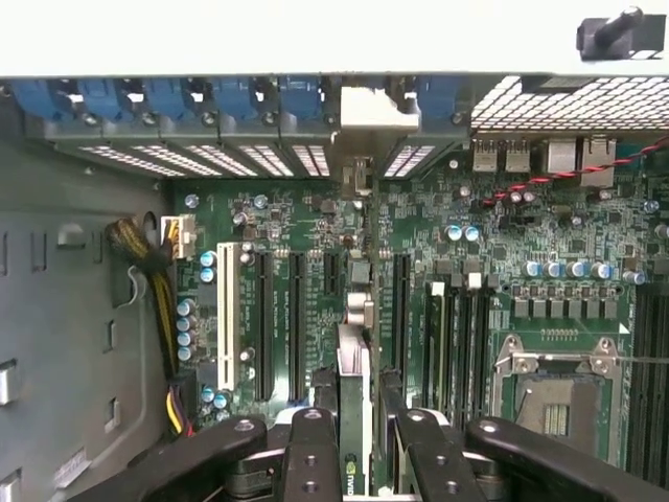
Question: Quick one: the surface at (260, 49) nearer the lens than the surface at (82, 138)?
Answer: Yes.

Question: Quick one: the surface at (151, 249) nearer the lens than the surface at (217, 287)?
Answer: Yes.

Question: Quick one: the surface at (498, 385) nearer the lens than the surface at (299, 91)?
Answer: No.

